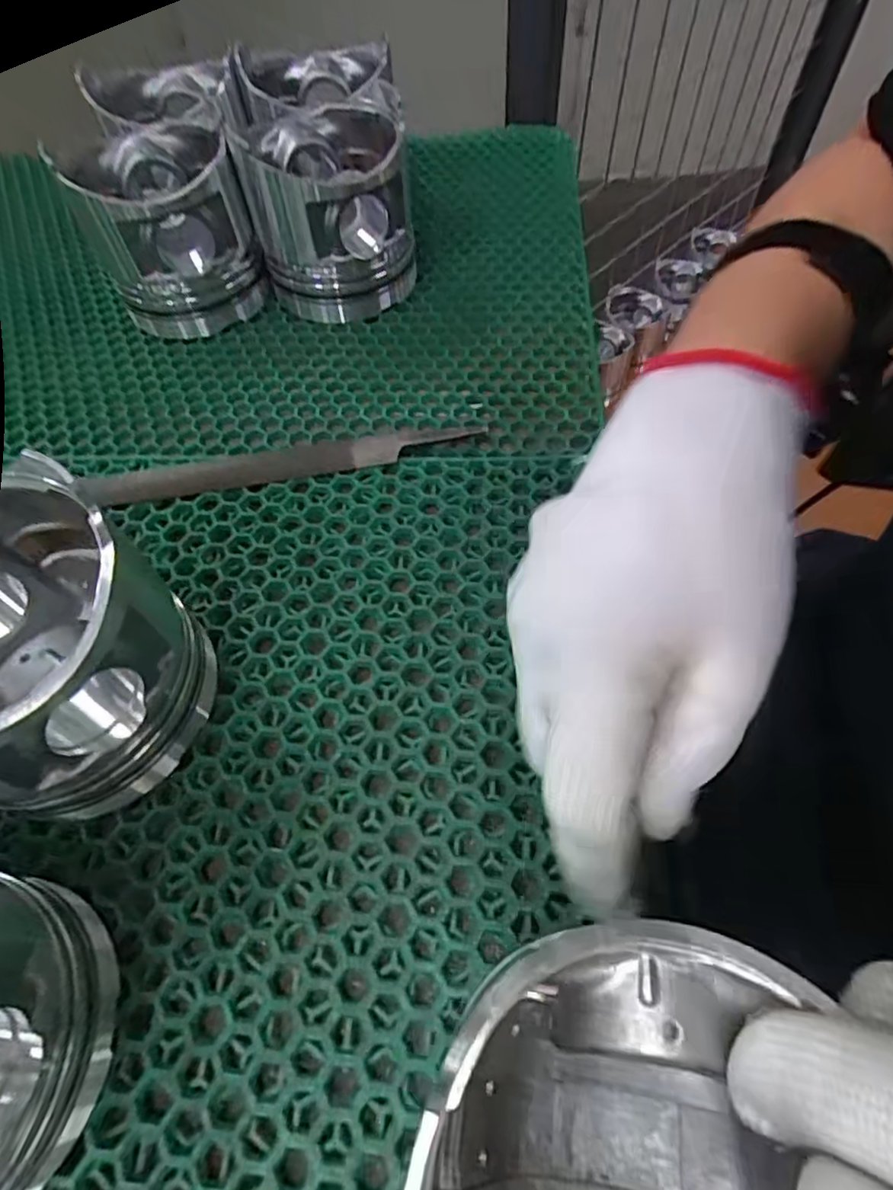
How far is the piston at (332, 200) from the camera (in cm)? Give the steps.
Opposite edges: (328, 103), (328, 324)
Real span: about 13.0 cm
Span in pixels = 324 - 103 = 221 px
Focal length: about 590 px
Distance = focal length * real span / span in pixels = 590 * 13.0 / 221 = 34.7 cm
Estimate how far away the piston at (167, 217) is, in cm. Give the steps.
Opposite edges: (126, 131), (194, 341)
Real span: about 12.9 cm
Span in pixels = sqrt((194 - 126)^2 + (341 - 131)^2) = 221 px
Distance = focal length * real span / span in pixels = 590 * 12.9 / 221 = 34.4 cm
